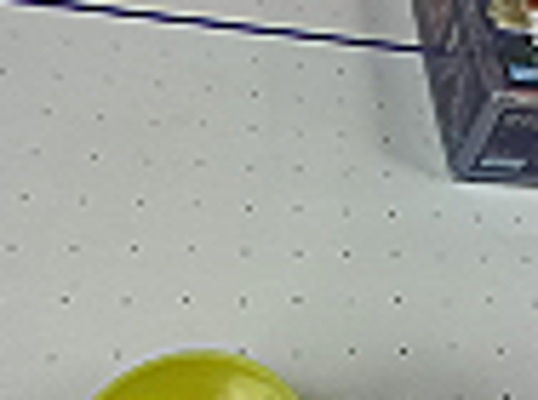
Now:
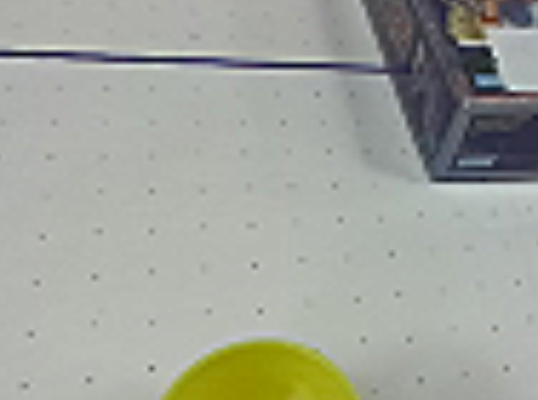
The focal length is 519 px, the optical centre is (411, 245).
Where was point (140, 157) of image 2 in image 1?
[141, 122]
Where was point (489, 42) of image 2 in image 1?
[533, 30]
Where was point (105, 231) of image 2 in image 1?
[92, 200]
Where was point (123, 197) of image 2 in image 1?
[116, 163]
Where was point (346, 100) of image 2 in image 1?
[371, 79]
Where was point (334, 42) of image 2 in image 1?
[368, 17]
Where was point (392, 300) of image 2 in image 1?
[390, 305]
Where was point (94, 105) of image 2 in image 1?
[101, 62]
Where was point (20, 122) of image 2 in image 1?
[21, 74]
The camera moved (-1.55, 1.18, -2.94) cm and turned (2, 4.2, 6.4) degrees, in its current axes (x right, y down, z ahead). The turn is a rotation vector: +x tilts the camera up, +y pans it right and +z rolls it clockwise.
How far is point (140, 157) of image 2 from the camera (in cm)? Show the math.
In image 1: (141, 122)
Lens distortion: small
Corrected for the turn = (141, 122) rotated by (-2, -4.2, -6.4) degrees = (81, 170)
Parallax in x = 81 - 140 = -59 px
Pixels from centre = 81 - 411 = -330 px
Depth = (focal length * move right - pixels from centre * move ahead) / parallax = (519 * (-1.55) - (-330) * (-2.94)) / (-59) = (-804.45 - 970.2) / (-59) = -1774.65 / (-59) = 30.1 cm
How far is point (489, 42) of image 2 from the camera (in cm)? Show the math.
In image 1: (533, 30)
Lens distortion: small
Corrected for the turn = (533, 30) rotated by (-2, -4.2, -6.4) degrees = (469, 44)
Parallax in x = 469 - 489 = -20 px
Pixels from centre = 469 - 411 = 58 px
Depth = (focal length * move right - pixels from centre * move ahead) / parallax = (519 * (-1.55) - 58 * (-2.94)) / (-20) = (-804.45 - (-170.52)) / (-20) = -633.93 / (-20) = 31.7 cm
